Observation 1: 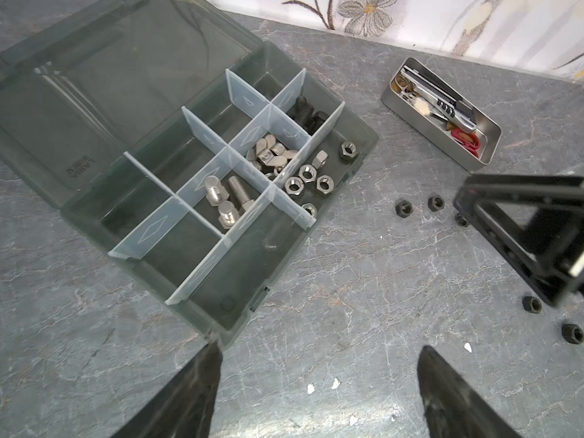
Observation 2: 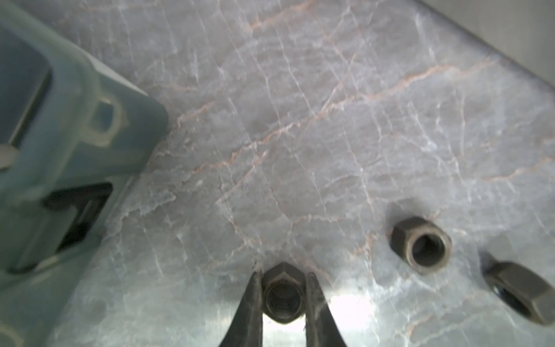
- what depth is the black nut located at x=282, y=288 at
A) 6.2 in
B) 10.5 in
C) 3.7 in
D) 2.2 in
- C
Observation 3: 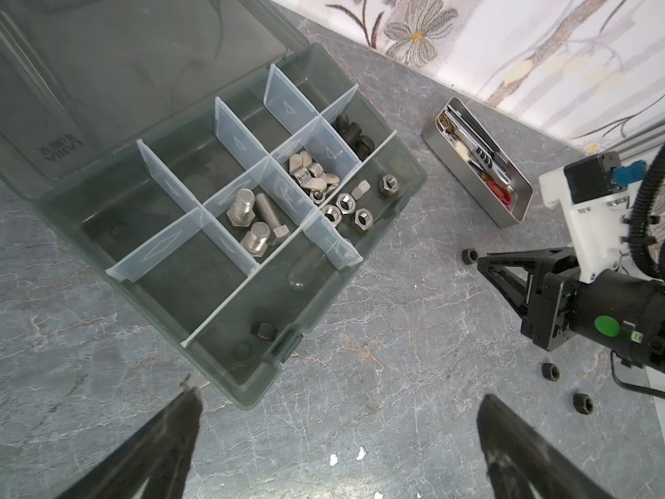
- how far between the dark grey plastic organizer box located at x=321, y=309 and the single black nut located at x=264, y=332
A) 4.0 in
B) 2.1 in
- B
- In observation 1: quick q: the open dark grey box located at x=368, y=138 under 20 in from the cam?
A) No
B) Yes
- B
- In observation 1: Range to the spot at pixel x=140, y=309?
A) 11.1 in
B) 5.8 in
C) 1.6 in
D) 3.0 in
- A
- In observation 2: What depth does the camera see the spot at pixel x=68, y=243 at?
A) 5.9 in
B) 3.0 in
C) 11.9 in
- B
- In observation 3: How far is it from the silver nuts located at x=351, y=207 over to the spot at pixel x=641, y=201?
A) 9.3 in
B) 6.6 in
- A
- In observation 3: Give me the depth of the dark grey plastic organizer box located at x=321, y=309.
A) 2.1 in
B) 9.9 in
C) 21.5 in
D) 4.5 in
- B
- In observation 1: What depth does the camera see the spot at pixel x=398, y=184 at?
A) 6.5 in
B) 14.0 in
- B
